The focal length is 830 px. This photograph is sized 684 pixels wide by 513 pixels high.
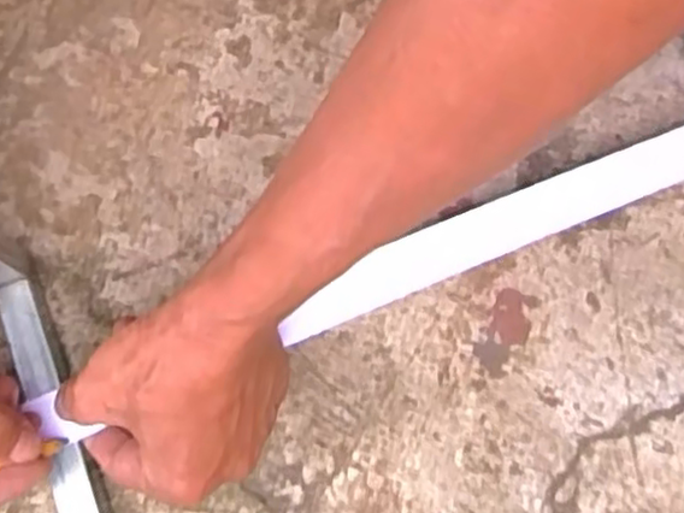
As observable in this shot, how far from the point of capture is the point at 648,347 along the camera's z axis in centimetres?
44.4

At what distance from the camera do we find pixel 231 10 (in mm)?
490

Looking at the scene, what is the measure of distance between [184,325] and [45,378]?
0.133 meters

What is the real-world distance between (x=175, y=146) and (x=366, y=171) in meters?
0.235

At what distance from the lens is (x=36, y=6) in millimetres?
491

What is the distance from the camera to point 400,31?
0.798ft

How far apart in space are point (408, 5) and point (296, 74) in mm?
248

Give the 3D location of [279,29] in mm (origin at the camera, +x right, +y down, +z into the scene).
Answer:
(-38, -137, 488)

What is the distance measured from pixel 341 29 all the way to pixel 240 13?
0.062 m

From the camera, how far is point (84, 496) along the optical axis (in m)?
0.413

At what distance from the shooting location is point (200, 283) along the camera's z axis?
0.327 metres

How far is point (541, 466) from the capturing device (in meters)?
0.432

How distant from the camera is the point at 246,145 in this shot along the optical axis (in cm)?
47.2

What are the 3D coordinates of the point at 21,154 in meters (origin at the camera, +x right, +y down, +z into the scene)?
(-0.185, -0.060, 0.471)

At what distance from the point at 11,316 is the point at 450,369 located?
0.228 metres

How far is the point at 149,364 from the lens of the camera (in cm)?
33.7

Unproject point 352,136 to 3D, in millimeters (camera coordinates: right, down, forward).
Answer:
(3, -39, 263)

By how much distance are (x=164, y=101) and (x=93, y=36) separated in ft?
0.207
